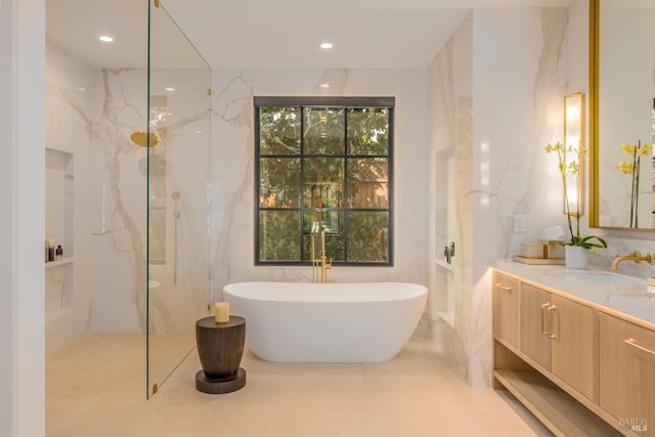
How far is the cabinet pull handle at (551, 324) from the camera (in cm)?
232.4
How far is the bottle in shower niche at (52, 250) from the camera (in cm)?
382.0
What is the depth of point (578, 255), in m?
2.648
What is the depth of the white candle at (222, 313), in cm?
315.6
